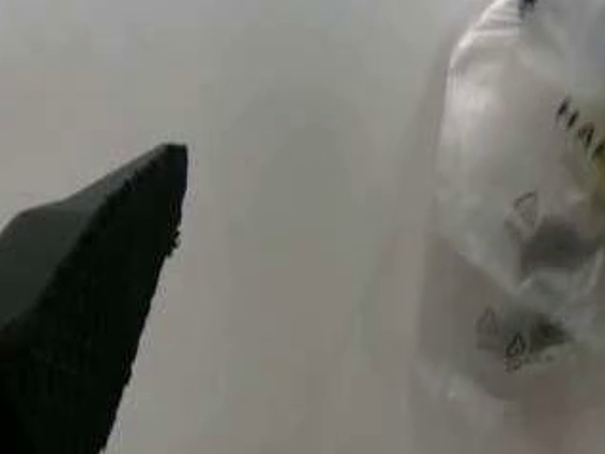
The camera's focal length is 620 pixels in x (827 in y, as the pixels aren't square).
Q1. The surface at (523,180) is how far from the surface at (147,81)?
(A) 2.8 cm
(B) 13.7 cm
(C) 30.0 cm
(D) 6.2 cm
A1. C

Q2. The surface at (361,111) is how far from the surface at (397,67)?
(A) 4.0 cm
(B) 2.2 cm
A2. A

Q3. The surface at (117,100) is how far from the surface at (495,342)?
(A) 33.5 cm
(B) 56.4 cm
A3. A

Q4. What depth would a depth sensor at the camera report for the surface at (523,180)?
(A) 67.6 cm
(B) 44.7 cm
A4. B

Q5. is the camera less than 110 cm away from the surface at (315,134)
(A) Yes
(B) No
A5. A

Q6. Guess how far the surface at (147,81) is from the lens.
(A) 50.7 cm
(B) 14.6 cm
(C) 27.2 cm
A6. A

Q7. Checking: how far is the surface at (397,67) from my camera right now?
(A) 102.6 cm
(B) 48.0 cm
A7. B

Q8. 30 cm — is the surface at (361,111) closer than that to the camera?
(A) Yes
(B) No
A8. B

